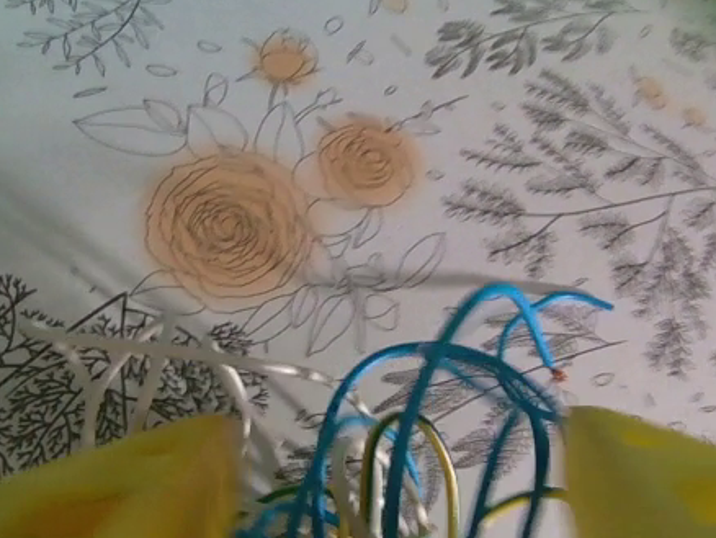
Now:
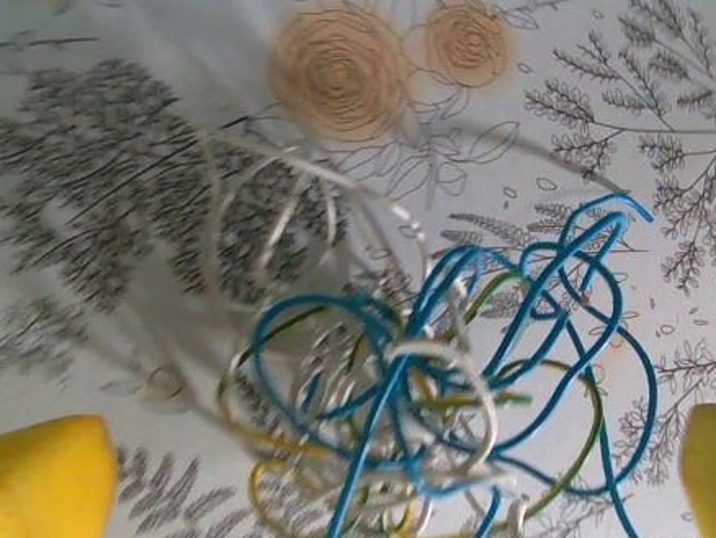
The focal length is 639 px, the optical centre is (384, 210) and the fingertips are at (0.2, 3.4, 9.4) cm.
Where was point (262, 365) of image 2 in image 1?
out of view
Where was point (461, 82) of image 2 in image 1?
[369, 203]
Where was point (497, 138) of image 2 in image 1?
[424, 254]
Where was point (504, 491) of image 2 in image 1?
out of view
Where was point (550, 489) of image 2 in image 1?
out of view
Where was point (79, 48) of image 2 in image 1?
out of view
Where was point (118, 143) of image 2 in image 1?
out of view
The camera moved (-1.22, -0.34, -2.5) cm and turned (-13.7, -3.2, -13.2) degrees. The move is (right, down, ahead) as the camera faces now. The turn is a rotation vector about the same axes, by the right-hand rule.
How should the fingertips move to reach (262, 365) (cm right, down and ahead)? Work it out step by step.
Same point in image 1: out of view, so can't triangulate
Depth by eye ≈ 14.8 cm
Right of the camera = (x - centre x) * depth / focal length = (262 - 384) * 14.8 / 639 = -2.8 cm
Down from the camera = (y - centre y) * depth / focal length = (365 - 210) * 14.8 / 639 = 3.6 cm
From the fingertips = (right, down, depth) - fingertips = (-2.8, 3.6, 14.8) - (0.2, 3.4, 9.4) = (-3.0, 0.2, 5.4) cm
Would closing now pinch that exact spot? no
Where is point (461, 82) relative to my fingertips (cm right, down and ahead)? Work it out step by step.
Same point in image 1: (369, 203)
Lens distortion: small
Without the rotation = (369, 203) rotated by (13.7, 3.2, 13.2) degrees = (425, 49)
Parallax in x = 425 - 461 = -36 px
Pixels from centre = 425 - 384 = 41 px
Depth = (focal length * move right - pixels from centre * move ahead) / parallax = (639 * (-1.22) - 41 * (-2.5)) / (-36) = (-779.58 - (-102.5)) / (-36) = -677.08 / (-36) = 18.8 cm
Right of the camera = (x - centre x) * depth / focal length = (461 - 384) * 18.8 / 639 = 2.3 cm
Down from the camera = (y - centre y) * depth / focal length = (82 - 210) * 18.8 / 639 = -3.8 cm
From the fingertips = (right, down, depth) - fingertips = (2.3, -3.8, 18.8) - (0.2, 3.4, 9.4) = (2.1, -7.2, 9.4) cm
Would closing now pinch that exact spot? no
